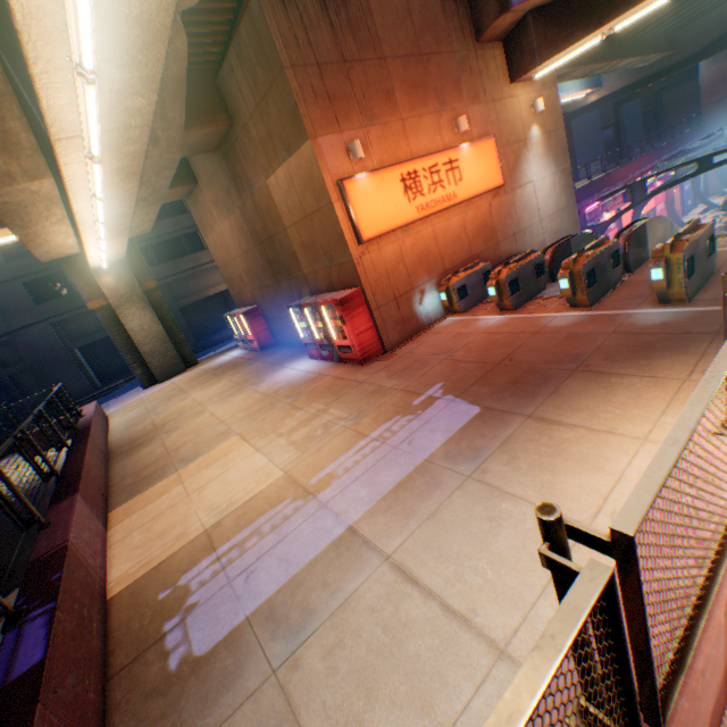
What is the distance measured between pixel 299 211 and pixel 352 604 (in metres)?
9.99

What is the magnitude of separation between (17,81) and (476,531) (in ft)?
28.3

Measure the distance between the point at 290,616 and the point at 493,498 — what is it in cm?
264

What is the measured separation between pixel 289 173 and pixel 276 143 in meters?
0.79

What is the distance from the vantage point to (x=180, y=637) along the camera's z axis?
4156 millimetres

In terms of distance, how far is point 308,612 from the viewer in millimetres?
3863

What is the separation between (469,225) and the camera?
40.4 feet

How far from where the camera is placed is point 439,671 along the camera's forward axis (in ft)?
9.70

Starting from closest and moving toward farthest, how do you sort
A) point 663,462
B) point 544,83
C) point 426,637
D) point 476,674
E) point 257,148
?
point 663,462, point 476,674, point 426,637, point 257,148, point 544,83

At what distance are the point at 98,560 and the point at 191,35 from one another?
1208cm

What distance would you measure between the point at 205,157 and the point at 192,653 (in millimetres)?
15449

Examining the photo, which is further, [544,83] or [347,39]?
[544,83]

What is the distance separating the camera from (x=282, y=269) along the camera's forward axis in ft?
44.0

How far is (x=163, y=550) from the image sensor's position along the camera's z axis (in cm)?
579

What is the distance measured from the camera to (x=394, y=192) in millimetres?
10180

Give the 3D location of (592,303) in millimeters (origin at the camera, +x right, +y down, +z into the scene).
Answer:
(5328, -1388, 8461)

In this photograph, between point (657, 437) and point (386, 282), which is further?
point (386, 282)

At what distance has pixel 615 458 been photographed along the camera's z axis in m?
4.27

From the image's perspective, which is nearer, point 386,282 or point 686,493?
point 686,493

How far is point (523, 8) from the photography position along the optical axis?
36.1 ft

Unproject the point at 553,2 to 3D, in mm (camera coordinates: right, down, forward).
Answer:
(5782, -10961, 11047)

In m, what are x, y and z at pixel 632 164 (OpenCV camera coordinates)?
(21.26, -15.78, 28.77)

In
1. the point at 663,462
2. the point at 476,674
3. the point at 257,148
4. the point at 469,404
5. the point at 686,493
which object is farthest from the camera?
the point at 257,148
